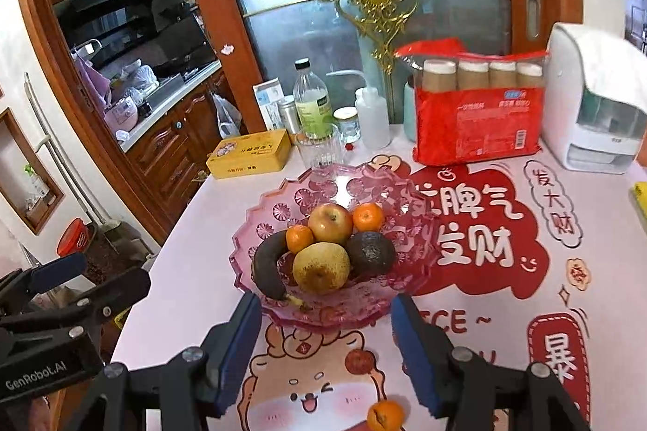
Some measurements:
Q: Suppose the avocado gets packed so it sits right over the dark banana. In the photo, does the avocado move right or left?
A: left
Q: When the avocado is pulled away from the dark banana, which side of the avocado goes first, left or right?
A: right
